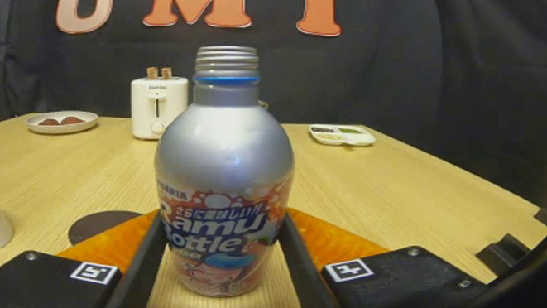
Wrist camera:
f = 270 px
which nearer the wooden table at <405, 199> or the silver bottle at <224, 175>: the silver bottle
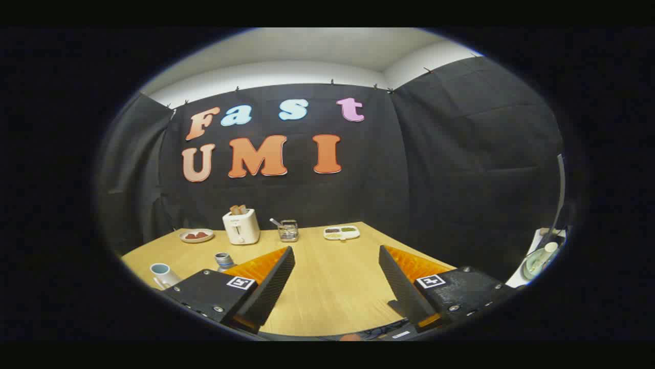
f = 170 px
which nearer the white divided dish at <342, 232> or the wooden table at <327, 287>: the wooden table
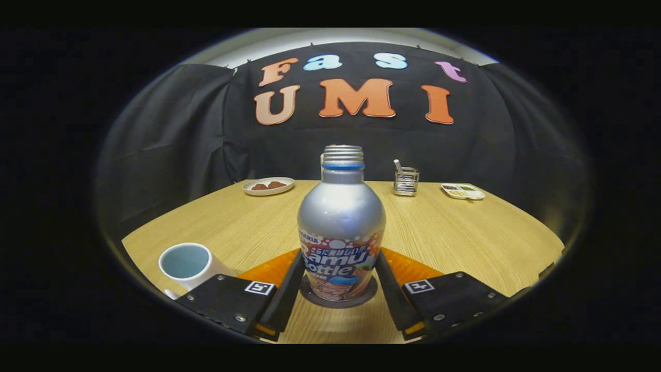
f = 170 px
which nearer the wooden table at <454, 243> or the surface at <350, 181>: the surface at <350, 181>
